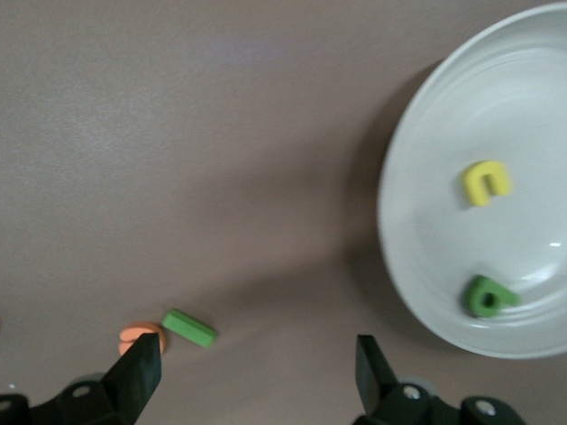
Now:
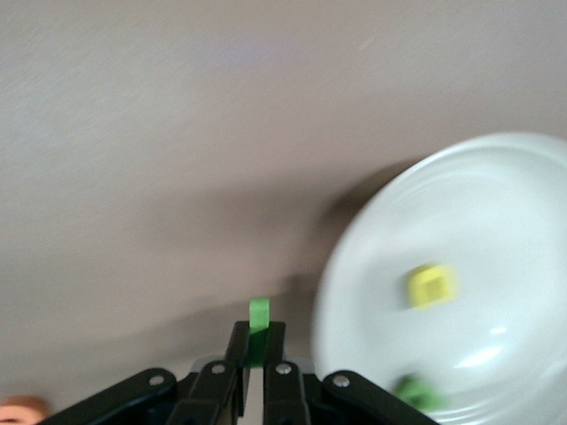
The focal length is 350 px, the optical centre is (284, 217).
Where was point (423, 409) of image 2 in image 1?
[494, 307]
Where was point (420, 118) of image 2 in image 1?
[445, 18]
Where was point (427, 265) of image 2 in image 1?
[477, 165]
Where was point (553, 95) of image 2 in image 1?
out of view
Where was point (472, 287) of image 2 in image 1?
[527, 179]
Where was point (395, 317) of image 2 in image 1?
[453, 221]
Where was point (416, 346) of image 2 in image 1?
[479, 247]
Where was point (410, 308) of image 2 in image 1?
[469, 207]
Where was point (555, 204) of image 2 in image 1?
out of view
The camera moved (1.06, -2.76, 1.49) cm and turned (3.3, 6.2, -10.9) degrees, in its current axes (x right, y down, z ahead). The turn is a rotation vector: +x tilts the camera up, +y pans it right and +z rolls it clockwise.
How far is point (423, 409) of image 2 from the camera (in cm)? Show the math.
In image 1: (494, 307)
Lens distortion: small
Corrected for the turn = (494, 307) rotated by (-3.3, -6.2, 10.9) degrees = (428, 357)
Disparity in y = 357 − 409 = -52 px
Pixels from centre = 357 − 217 = 140 px
Depth = (focal length × move down − pixels from centre × move ahead) ÷ disparity = (350 × (-2.76) − 140 × 1.49) ÷ (-52) = (-966 − 208.6) ÷ (-52) = -1174.6 ÷ (-52) = 22.6 cm
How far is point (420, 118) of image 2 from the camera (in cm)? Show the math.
In image 1: (445, 18)
Lens distortion: small
Corrected for the turn = (445, 18) rotated by (-3.3, -6.2, 10.9) degrees = (427, 80)
Disparity in y = 80 − 118 = -38 px
Pixels from centre = 80 − 217 = -137 px
Depth = (focal length × move down − pixels from centre × move ahead) ÷ disparity = (350 × (-2.76) − (-137) × 1.49) ÷ (-38) = (-966 − (-204.13)) ÷ (-38) = -761.87 ÷ (-38) = 20.0 cm
